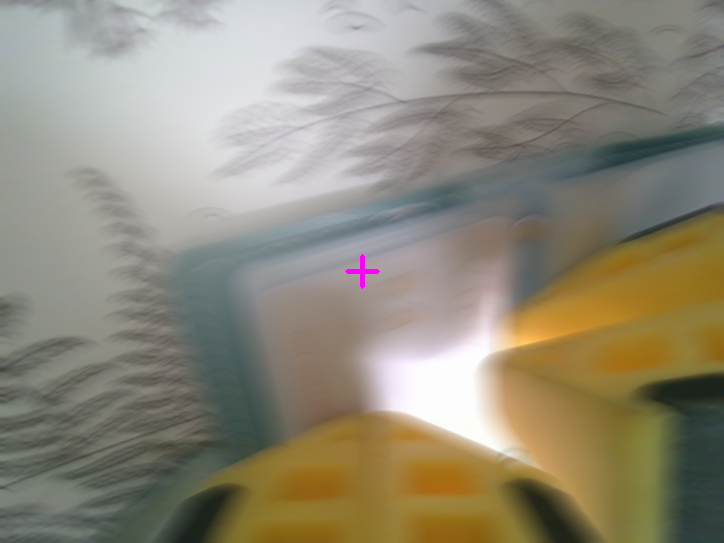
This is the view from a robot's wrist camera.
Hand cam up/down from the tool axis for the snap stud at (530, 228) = up
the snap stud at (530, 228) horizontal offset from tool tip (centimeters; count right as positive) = 3.6
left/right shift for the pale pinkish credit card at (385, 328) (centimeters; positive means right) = 0.2
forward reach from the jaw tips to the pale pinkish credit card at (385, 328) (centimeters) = 0.6
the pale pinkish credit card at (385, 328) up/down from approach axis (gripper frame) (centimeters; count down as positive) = -2.2
